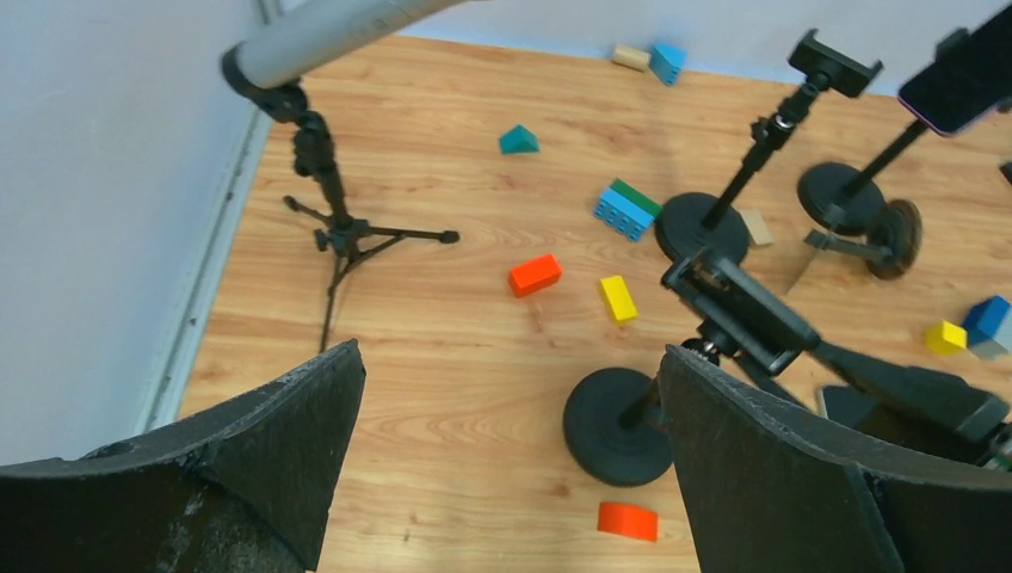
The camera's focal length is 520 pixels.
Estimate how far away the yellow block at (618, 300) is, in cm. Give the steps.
Actual size ≈ 5.2 cm
Endpoints: (609, 277), (627, 321)
Size in pixels = √((627 - 609)² + (321 - 277)²) = 48 px
Distance from the camera = focal length · actual size / size in pixels = 520 · 5.2 / 48 = 56.3 cm
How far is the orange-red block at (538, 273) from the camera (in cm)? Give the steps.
Actual size ≈ 5.4 cm
Endpoints: (511, 285), (558, 265)
Size in pixels = √((558 - 511)² + (285 - 265)²) = 51 px
Distance from the camera = focal length · actual size / size in pixels = 520 · 5.4 / 51 = 55.1 cm
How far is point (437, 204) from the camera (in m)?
0.591
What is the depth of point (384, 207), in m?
0.581
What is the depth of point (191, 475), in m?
0.069
